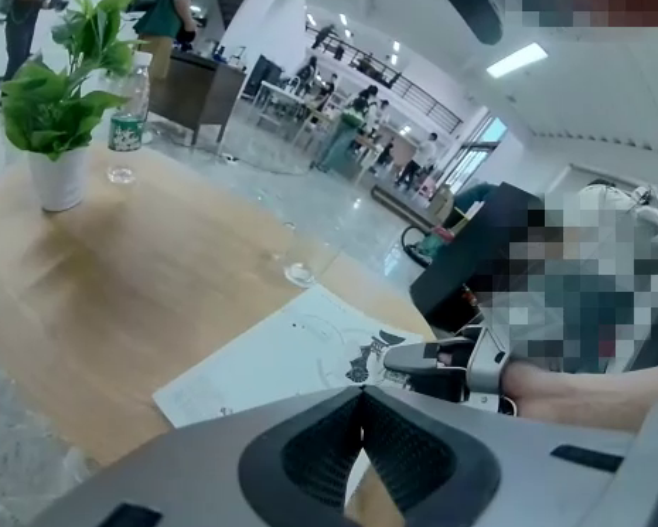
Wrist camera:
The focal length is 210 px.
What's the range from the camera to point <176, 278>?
258 millimeters
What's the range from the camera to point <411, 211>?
3519 millimeters
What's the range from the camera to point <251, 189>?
1641 millimeters
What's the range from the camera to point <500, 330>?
143 millimeters
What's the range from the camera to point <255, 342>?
250 millimeters
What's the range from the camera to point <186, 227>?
334 millimeters
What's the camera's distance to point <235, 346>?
233 millimeters
